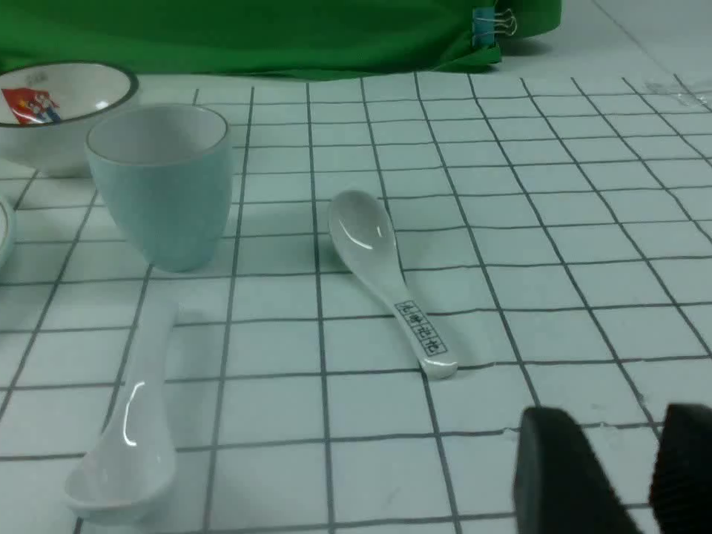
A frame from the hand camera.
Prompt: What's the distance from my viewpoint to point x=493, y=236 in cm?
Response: 42.4 cm

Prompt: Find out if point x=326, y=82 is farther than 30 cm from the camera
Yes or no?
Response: Yes

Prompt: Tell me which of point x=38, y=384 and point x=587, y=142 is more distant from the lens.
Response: Point x=587, y=142

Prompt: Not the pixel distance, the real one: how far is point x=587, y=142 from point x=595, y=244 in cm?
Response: 14.3 cm

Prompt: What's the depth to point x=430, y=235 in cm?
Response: 42.5 cm

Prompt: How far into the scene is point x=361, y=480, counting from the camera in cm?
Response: 28.0 cm

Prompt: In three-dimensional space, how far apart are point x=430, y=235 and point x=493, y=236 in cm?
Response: 4.0 cm

